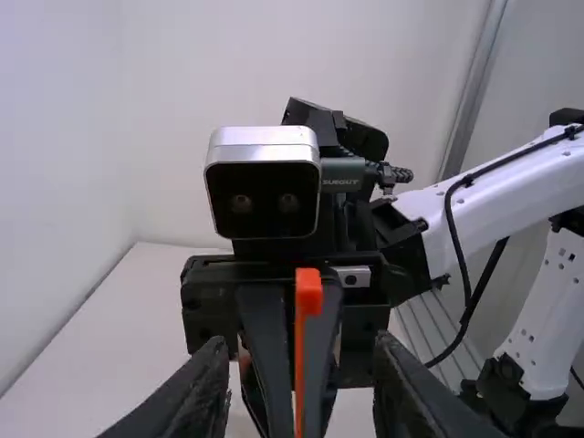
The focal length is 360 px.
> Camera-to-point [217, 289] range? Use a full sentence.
The range from the camera to point [217, 289] is 15.9 cm.
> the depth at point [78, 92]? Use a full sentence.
Point [78, 92] lies at roughly 65.7 cm from the camera.
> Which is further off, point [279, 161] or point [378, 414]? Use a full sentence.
Comparing how far point [279, 161] and point [378, 414] are from the camera, the farther is point [279, 161].
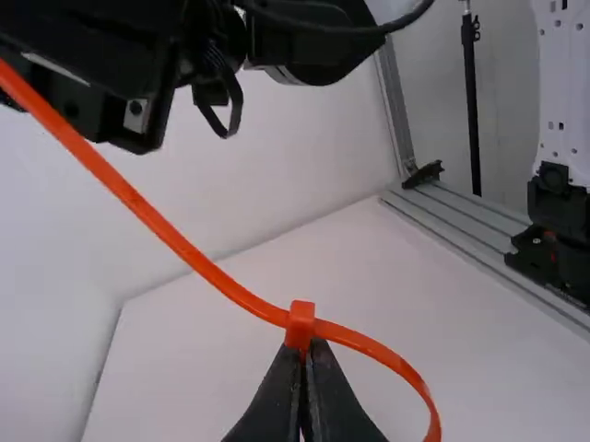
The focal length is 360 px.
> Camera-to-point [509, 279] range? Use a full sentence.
The range from the camera to point [509, 279] is 52.6 cm.
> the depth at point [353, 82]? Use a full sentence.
Point [353, 82] lies at roughly 83.6 cm from the camera.
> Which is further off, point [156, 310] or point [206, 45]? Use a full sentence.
Comparing how far point [156, 310] and point [206, 45] are from the camera, the farther is point [156, 310].
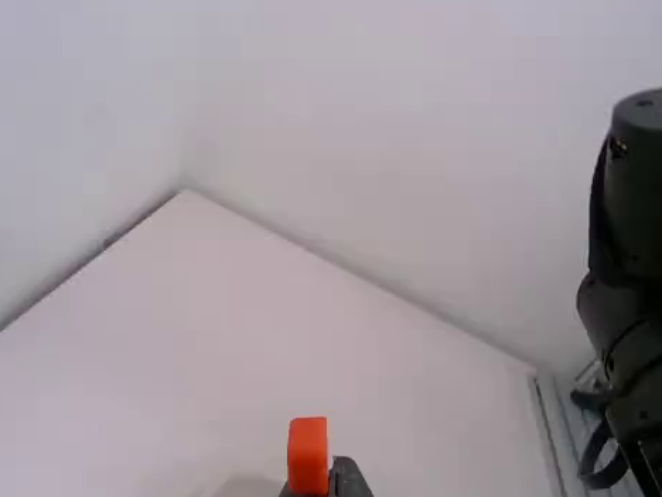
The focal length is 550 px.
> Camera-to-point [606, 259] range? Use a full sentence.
The range from the camera to point [606, 259] is 22.7 cm.
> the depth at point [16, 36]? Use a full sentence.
Point [16, 36] lies at roughly 40.9 cm from the camera.
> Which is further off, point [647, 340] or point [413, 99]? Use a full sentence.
Comparing how far point [647, 340] and point [413, 99] are from the camera, the farther is point [413, 99].
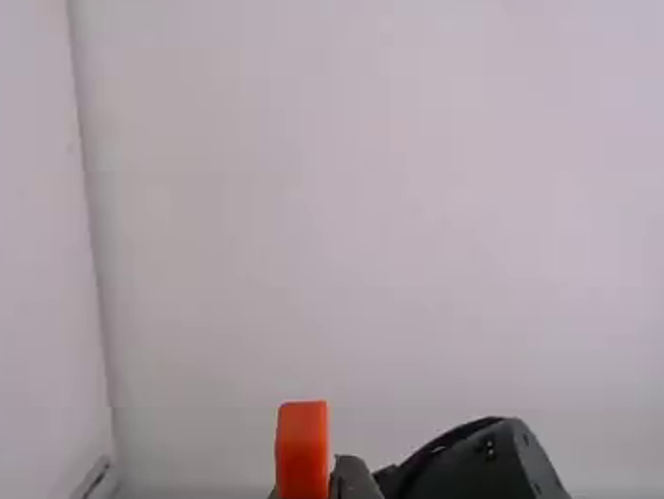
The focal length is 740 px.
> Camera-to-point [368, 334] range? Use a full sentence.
The range from the camera to point [368, 334] is 96.8 cm.
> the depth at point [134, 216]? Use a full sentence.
Point [134, 216] lies at roughly 96.0 cm from the camera.
